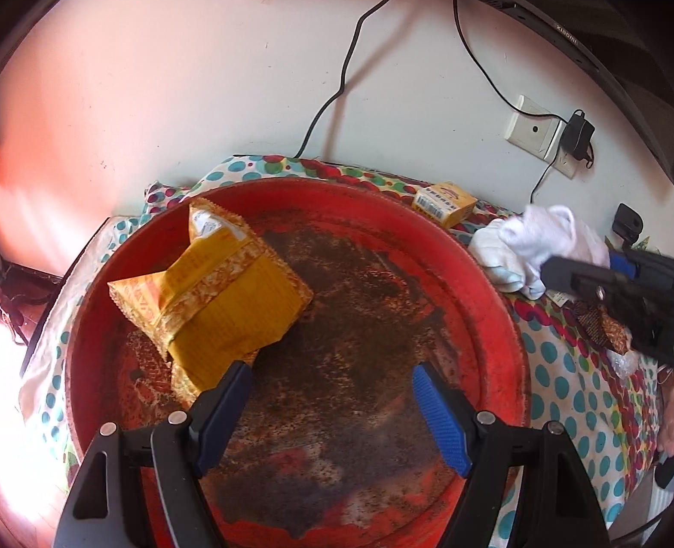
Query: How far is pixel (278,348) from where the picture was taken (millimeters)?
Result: 172
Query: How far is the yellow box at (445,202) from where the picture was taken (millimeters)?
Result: 287
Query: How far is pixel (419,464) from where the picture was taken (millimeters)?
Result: 128
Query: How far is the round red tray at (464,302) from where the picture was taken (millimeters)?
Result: 219
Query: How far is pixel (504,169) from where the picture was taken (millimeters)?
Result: 349
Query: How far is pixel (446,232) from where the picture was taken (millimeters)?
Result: 228
